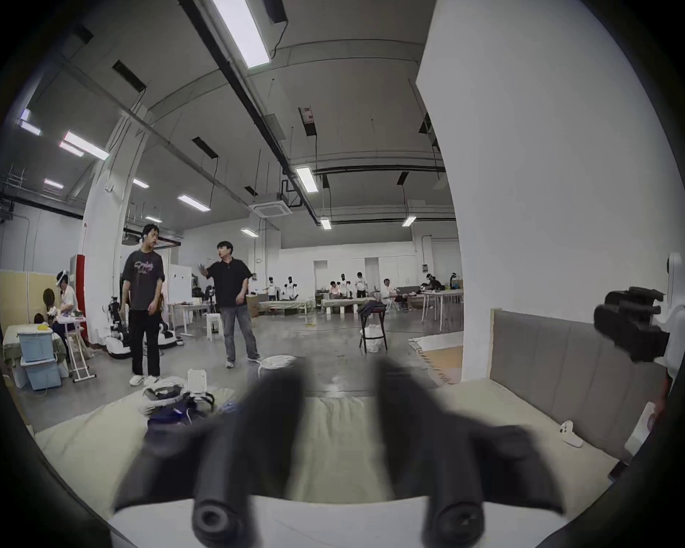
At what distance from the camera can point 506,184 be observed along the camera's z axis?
770mm

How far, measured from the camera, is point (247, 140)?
478.3 centimetres

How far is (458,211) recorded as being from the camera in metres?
1.346

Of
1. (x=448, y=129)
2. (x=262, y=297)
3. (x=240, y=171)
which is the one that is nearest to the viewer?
(x=448, y=129)

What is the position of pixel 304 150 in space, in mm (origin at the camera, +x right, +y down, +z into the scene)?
(-1185, -3938, 5750)

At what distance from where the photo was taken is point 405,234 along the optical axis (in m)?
8.304

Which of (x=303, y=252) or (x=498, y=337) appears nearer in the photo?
(x=498, y=337)

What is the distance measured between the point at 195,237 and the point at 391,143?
949.1 centimetres

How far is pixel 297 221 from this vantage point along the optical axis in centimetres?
853.0

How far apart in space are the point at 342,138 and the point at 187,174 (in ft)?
17.922

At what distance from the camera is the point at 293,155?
236.12 inches

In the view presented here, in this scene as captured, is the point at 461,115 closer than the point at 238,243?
Yes

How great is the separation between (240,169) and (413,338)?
7.413 meters

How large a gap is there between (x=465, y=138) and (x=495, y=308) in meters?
1.106

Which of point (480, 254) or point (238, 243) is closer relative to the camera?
point (480, 254)

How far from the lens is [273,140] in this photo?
3.120 metres

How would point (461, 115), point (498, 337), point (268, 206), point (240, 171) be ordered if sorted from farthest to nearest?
point (240, 171)
point (268, 206)
point (461, 115)
point (498, 337)

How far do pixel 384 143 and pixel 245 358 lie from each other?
21.974 ft

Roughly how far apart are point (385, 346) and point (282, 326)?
327.9cm

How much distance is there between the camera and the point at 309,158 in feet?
20.252

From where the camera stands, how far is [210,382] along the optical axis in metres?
1.813

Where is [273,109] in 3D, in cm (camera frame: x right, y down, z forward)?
(-169.9, -406.9, 387.3)

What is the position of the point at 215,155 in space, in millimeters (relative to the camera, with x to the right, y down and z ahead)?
(-4045, -3800, 5092)
